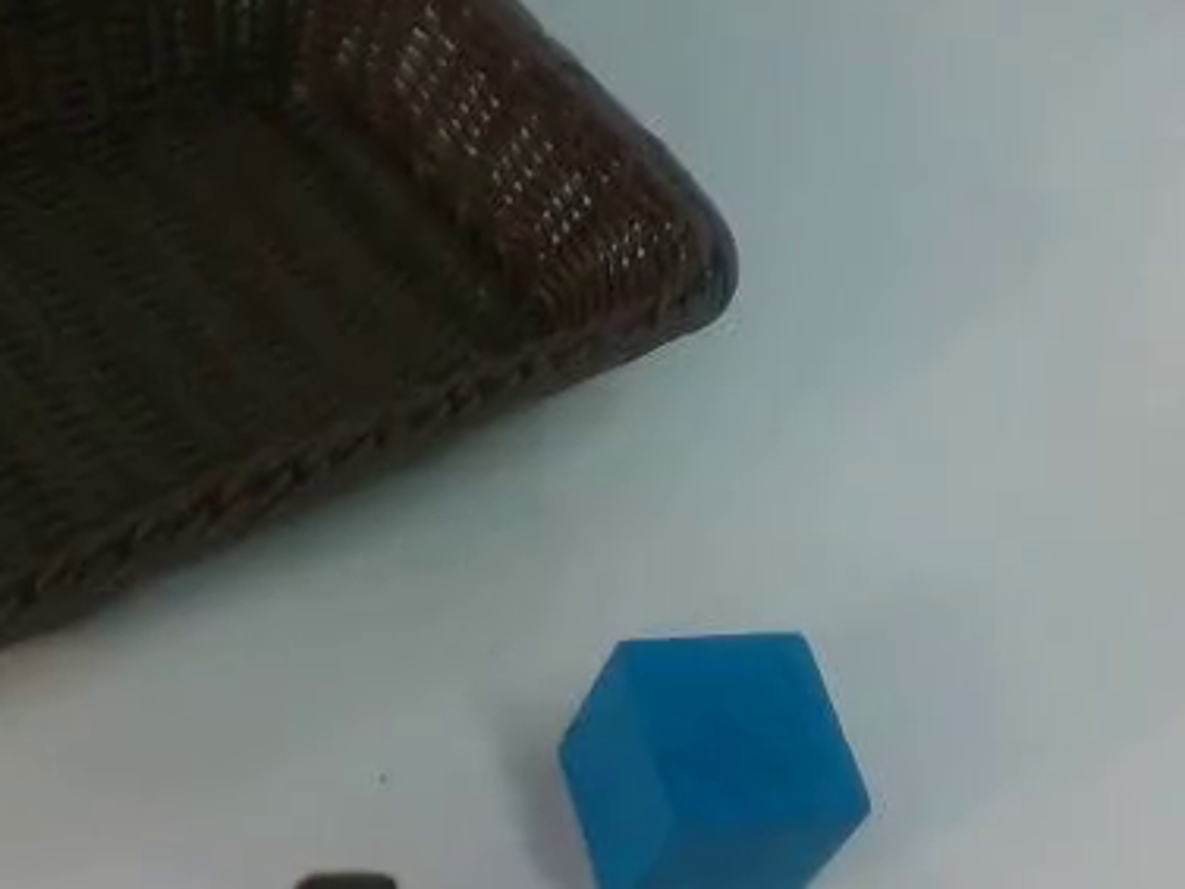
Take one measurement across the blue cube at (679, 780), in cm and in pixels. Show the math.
Real size ≈ 6.6 cm
Opposite edges: (576, 811), (841, 733)
Size in pixels = √((841 - 576)² + (811 - 733)²) = 276 px
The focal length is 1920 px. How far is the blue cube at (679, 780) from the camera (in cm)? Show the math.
Depth = focal length · real size / size in pixels = 1920 · 6.6 / 276 = 45.9 cm
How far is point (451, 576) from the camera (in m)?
0.512
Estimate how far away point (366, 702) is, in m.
0.481
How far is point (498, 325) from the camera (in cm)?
55.6
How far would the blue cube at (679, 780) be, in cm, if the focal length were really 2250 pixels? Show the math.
Depth = focal length · real size / size in pixels = 2250 · 6.6 / 276 = 53.8 cm
